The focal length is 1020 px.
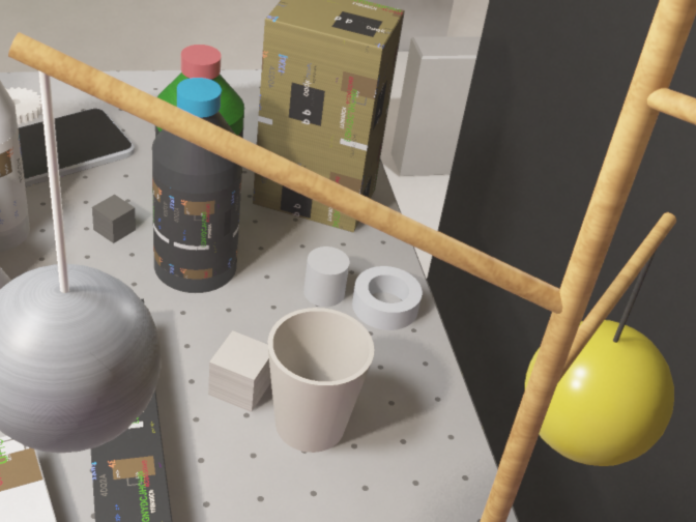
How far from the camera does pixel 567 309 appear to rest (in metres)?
0.319

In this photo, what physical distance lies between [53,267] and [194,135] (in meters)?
0.095

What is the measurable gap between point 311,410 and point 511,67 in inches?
19.43

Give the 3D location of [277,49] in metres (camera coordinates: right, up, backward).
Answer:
(-0.054, 0.160, -0.769)

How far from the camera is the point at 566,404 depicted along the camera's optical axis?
44.6cm

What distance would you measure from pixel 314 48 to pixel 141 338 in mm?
452

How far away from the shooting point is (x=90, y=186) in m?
0.865

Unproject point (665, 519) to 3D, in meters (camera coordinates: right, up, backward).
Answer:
(0.236, -0.192, -0.763)

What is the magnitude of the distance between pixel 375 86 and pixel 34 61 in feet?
1.646

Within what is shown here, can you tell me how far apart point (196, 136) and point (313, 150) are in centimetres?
53.0

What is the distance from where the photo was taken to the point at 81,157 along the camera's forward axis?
88.0 centimetres

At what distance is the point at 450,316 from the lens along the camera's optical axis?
1.225m

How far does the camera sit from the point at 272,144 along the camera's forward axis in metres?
0.826

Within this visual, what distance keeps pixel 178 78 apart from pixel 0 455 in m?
0.312

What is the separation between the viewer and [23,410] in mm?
334

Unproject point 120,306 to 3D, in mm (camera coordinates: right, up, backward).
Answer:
(-78, -15, -348)

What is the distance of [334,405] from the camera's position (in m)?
0.643

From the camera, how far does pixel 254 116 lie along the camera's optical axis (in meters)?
0.972
